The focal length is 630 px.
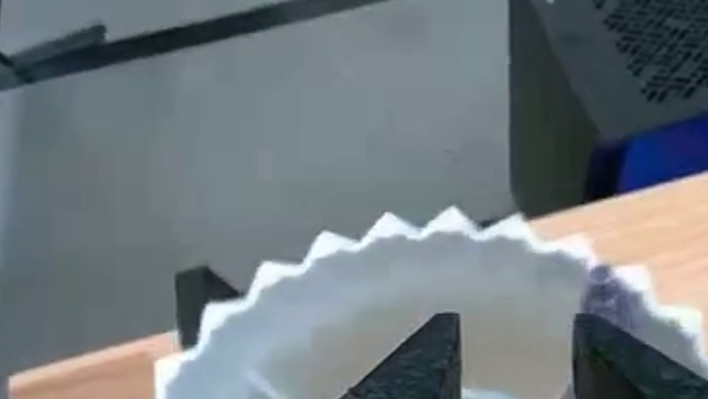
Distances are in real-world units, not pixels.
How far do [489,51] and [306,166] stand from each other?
452 millimetres

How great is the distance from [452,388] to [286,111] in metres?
1.32

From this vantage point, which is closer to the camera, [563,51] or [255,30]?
[563,51]

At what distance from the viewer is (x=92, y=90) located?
1.53 meters

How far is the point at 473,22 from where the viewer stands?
1367 millimetres

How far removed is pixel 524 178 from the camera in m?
0.95

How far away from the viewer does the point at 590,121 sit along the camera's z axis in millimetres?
576

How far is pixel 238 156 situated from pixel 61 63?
537mm

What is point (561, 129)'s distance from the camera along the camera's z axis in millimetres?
673

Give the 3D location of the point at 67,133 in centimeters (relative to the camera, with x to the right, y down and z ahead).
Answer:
(-60.8, -14.0, 149.2)

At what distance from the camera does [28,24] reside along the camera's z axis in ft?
5.51

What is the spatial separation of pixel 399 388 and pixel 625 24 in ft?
2.08

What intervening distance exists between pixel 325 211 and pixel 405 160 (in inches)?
7.28

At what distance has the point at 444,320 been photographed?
0.332 ft

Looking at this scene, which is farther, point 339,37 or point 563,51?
point 339,37

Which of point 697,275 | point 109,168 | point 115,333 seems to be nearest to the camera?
point 697,275

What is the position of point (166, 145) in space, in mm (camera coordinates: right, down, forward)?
(-384, -112, 1415)

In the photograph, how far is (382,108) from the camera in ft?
4.35

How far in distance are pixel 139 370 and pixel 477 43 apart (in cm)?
110.7

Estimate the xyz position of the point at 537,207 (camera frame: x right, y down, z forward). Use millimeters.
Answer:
(276, 11, 916)

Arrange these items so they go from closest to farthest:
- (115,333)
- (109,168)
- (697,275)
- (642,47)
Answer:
(697,275), (642,47), (115,333), (109,168)

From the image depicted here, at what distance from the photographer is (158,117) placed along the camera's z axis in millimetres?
1452

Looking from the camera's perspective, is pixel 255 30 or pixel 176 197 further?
pixel 255 30
